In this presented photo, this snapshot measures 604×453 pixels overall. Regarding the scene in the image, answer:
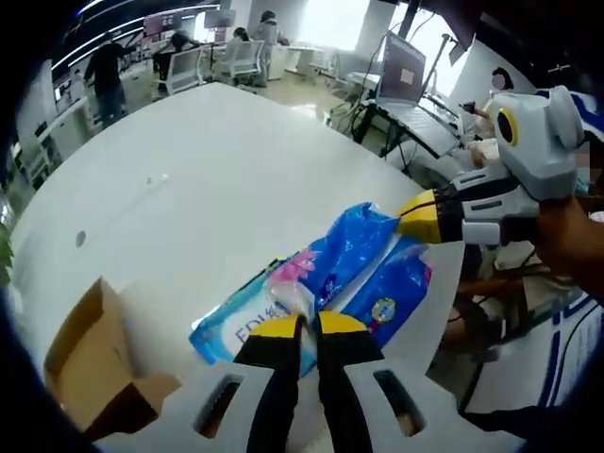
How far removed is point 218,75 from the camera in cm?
203.7

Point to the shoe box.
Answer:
[90,363]

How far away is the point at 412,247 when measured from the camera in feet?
0.46

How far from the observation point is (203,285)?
23.2 cm

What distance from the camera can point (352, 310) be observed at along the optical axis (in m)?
0.12

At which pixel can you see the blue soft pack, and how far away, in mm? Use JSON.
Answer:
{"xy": [354, 250], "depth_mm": 134}

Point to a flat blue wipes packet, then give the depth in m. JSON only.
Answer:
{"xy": [236, 321], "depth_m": 0.185}

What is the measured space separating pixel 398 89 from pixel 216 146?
588 millimetres

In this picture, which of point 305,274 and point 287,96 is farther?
point 287,96

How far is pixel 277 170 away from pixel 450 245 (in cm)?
41.5

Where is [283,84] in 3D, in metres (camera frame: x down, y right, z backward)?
(-2.626, -0.486, -3.043)

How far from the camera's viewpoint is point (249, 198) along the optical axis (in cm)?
33.2

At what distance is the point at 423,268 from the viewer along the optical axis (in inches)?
5.22

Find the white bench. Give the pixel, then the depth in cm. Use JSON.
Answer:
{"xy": [189, 179], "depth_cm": 33.2}

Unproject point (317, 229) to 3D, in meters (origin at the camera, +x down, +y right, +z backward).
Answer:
(0.008, 0.013, -0.321)

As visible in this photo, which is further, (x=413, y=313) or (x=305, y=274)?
(x=413, y=313)

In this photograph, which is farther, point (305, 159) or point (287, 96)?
point (287, 96)

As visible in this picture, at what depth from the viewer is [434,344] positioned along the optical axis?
233 mm

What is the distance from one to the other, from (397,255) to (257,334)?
0.363ft

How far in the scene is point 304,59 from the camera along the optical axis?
10.522ft

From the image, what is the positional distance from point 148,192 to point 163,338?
0.28 m
